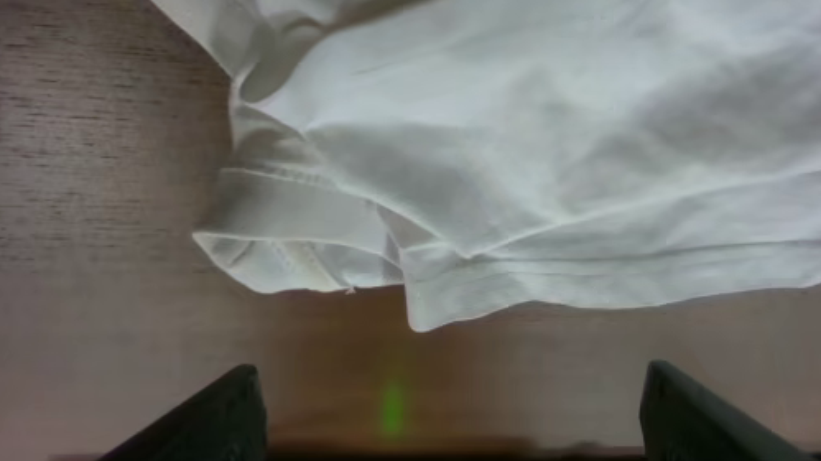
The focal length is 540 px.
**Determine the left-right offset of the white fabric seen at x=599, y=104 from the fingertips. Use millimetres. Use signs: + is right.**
42

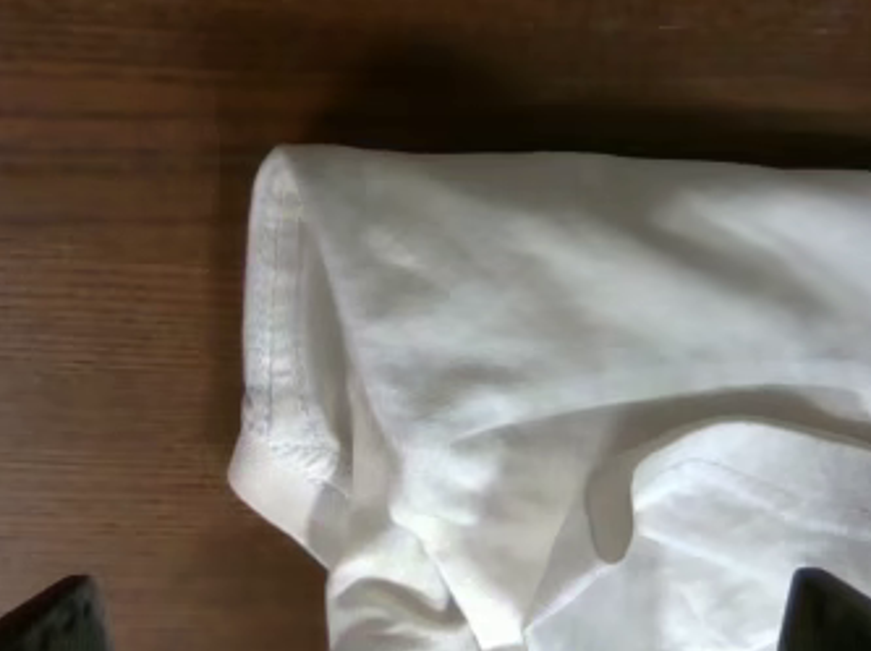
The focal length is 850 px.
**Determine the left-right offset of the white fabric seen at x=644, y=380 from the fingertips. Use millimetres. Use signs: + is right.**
41

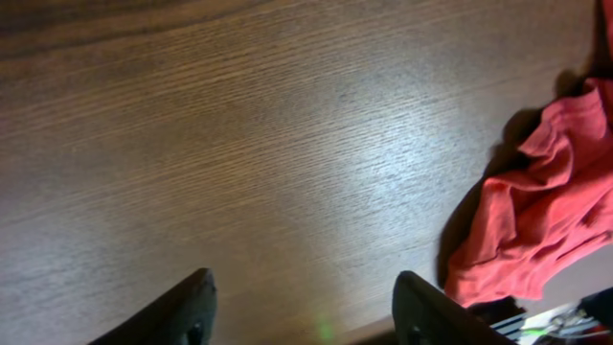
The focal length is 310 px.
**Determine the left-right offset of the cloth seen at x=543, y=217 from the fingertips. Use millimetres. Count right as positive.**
172

